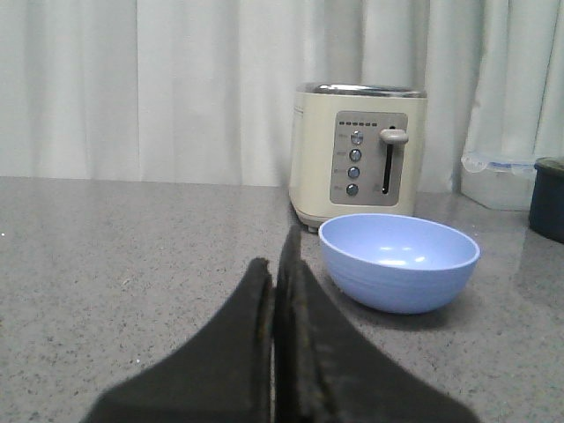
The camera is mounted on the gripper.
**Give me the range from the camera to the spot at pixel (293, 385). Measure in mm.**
72 mm

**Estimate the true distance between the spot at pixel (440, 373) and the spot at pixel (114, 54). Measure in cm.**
66.5 cm

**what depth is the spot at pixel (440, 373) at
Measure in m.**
0.290 m

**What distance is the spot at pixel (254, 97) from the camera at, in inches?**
29.3 in

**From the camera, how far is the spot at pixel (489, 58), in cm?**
73.3 cm

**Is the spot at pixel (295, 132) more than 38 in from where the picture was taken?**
nope

